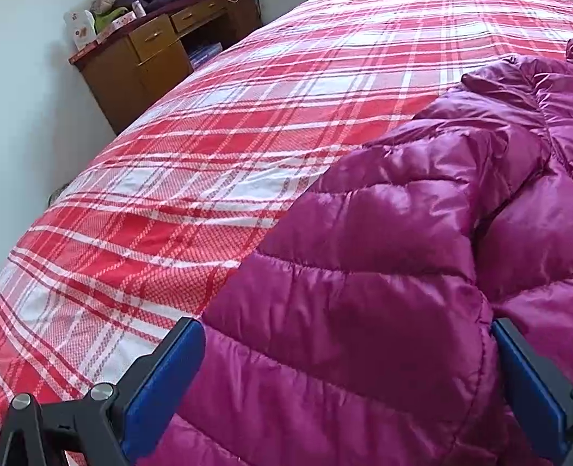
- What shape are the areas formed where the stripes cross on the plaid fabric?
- Rectangular, roughly four-sided
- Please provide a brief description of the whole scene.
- A shiny magenta quilted garment lies on a bed covered with red and white plaid fabric. Blue-padded gripper fingers are visible near the lower edge of the view. A brown wooden piece of furniture stands in the background beside a pale wall.
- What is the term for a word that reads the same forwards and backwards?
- A palindrome
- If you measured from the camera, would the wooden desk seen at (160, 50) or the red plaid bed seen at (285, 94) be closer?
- the red plaid bed
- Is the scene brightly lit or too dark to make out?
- Brightly lit
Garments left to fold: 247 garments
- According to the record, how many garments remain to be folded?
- There are 247 garments left to fold.
